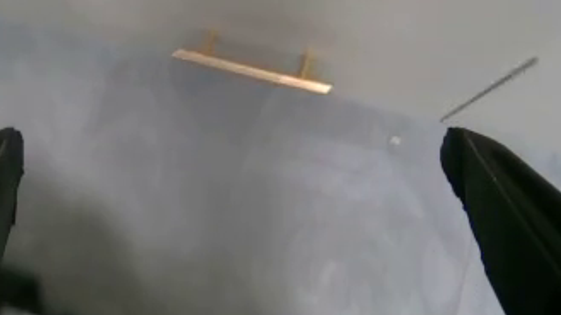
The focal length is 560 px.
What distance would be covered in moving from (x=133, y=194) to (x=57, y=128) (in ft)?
0.473

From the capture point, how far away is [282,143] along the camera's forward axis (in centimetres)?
74.3

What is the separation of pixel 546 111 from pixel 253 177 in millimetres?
346

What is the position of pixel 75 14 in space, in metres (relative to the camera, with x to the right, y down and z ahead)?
(-0.213, -0.150, 0.554)

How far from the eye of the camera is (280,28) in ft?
1.515

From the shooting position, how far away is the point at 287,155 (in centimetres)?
74.1

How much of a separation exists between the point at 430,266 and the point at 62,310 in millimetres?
477

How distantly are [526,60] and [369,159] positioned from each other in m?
0.334

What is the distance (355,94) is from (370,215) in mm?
195

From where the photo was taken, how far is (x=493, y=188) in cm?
12.5

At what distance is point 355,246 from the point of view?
2.385 ft

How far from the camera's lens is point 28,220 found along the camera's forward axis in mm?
714

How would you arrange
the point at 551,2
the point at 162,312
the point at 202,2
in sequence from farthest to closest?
the point at 162,312, the point at 202,2, the point at 551,2

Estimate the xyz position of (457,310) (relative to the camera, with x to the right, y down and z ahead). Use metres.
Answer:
(0.214, 0.189, 0.720)

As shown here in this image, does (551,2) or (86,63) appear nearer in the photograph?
(551,2)

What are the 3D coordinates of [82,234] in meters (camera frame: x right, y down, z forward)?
(-0.264, 0.103, 0.714)

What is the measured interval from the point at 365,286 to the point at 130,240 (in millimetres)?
307

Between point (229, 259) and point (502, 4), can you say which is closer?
point (502, 4)

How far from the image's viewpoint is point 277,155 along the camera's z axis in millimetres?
741

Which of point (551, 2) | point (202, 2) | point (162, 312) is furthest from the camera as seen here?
point (162, 312)

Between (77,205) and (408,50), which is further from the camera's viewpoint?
(77,205)

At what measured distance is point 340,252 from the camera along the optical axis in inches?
28.53

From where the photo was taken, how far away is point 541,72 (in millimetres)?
440
